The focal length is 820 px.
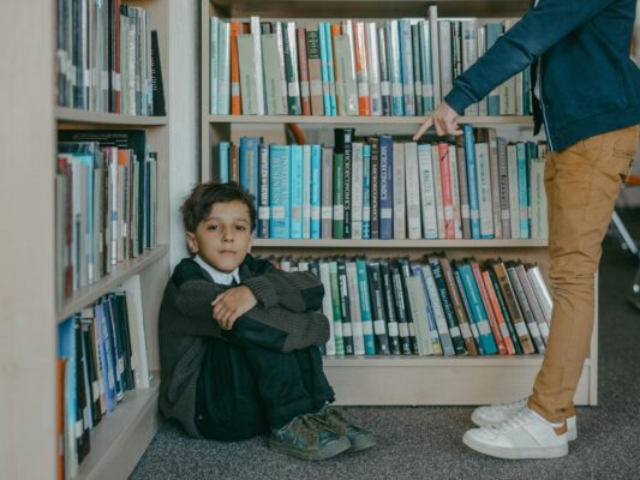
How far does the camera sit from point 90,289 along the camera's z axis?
1.52 m

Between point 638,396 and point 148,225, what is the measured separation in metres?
1.49

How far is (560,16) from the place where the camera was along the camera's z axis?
1.81 m

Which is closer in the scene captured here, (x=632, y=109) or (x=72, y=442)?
(x=72, y=442)

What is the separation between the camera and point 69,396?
4.77ft

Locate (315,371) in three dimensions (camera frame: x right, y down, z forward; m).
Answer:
(-0.01, 0.32, 2.02)

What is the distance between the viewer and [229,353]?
6.50 ft

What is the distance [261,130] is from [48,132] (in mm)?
3528

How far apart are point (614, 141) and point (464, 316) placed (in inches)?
27.7

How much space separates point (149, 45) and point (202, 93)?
0.27 meters

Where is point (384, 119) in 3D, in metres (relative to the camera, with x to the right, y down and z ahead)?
(0.18, -0.34, 2.29)

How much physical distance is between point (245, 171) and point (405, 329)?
636mm

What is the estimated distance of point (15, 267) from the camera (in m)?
1.29

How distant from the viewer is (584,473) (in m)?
1.81

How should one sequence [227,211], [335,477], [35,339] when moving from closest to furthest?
[35,339] → [335,477] → [227,211]

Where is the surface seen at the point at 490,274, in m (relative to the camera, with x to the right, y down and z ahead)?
(0.49, 0.10, 2.37)

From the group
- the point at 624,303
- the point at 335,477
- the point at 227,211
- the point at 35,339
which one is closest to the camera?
the point at 35,339

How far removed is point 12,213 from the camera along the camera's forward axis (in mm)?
1286

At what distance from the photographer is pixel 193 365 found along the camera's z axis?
2023 mm

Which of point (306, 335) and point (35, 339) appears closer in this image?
point (35, 339)

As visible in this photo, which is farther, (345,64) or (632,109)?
(345,64)

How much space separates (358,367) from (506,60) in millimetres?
925

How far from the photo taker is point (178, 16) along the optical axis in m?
2.18
